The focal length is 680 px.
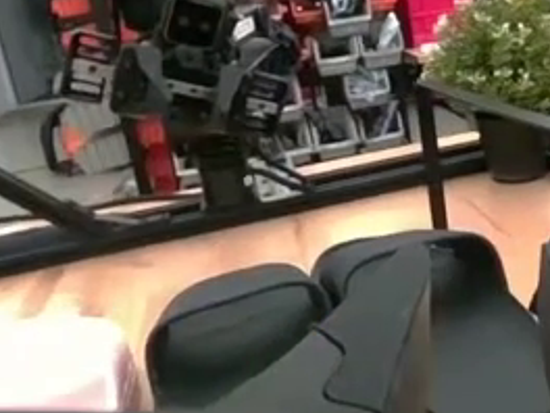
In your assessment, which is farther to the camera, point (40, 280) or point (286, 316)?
point (40, 280)

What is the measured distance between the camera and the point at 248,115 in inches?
24.74

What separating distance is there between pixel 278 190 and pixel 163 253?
141 millimetres

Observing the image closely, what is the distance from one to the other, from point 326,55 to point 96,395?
209.9cm

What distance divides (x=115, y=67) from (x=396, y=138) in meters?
1.95

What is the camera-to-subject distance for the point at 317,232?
2.317ft

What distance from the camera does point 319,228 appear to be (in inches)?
28.25

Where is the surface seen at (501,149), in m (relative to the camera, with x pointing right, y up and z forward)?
(0.247, 0.062, 0.710)

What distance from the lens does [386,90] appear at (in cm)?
236.8

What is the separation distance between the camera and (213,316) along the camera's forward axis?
1.171ft

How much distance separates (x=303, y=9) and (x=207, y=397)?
6.823 feet

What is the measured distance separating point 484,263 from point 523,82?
32.0cm

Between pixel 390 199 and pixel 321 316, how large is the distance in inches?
16.39

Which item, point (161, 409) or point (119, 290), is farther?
point (119, 290)

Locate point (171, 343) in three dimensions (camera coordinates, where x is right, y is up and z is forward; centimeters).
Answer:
(-5.0, -6.9, 36.7)

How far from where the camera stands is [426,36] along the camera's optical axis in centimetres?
254.1

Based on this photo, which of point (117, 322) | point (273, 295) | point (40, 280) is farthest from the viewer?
point (40, 280)

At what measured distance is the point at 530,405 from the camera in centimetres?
28.6

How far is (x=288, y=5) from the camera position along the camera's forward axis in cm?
230.5

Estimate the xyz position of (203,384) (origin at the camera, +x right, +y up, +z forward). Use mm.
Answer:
(-35, -91, 368)

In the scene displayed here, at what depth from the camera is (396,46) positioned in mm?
2317

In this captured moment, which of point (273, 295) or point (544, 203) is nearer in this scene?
point (273, 295)

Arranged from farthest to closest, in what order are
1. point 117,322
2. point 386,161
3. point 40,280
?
point 386,161 > point 40,280 > point 117,322
